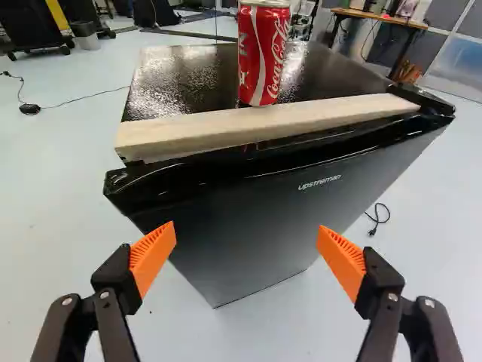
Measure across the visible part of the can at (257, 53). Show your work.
Actual span: about 5.4 cm
Edges: (238, 53), (284, 53)
Apparent span = 284 - 238 = 46 px
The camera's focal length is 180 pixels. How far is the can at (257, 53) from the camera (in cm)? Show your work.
Depth = focal length * actual span / apparent span = 180 * 5.4 / 46 = 21.1 cm
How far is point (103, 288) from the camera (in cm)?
10.5
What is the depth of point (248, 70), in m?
0.221
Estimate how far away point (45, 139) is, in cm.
135.9
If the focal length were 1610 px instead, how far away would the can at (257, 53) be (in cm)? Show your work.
Depth = focal length * actual span / apparent span = 1610 * 5.4 / 46 = 189.0 cm
